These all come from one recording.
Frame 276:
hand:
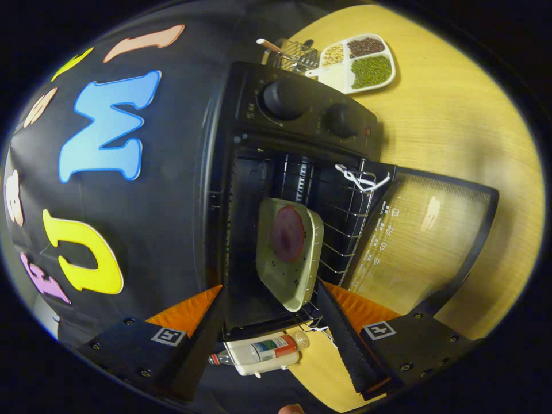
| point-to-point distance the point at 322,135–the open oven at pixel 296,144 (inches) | 1 |
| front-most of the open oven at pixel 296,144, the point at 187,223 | open oven at pixel 296,144 |
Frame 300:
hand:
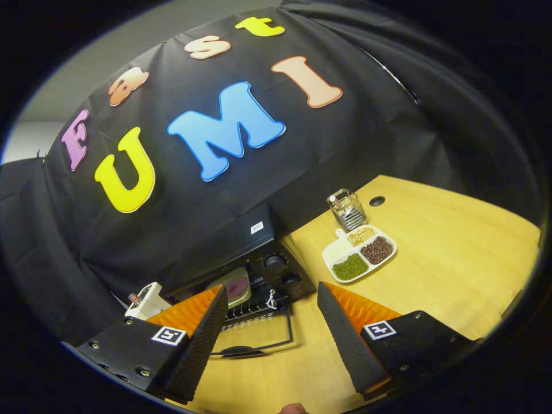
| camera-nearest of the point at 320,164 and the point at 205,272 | point at 205,272 |
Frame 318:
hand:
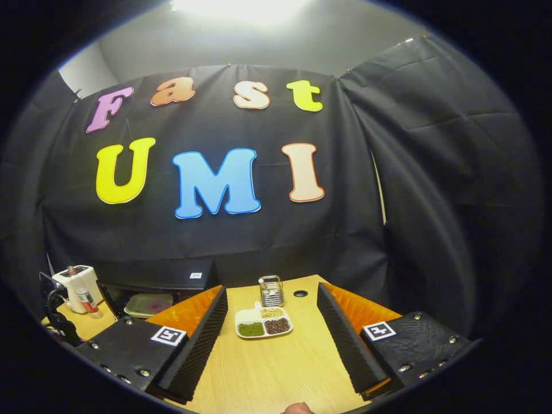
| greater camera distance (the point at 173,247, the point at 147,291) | point at 173,247 |
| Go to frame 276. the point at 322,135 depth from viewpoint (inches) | 6 |
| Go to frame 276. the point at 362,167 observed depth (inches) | 7 |
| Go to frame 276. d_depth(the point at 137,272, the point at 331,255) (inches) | 7 |
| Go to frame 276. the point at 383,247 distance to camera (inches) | 7 |
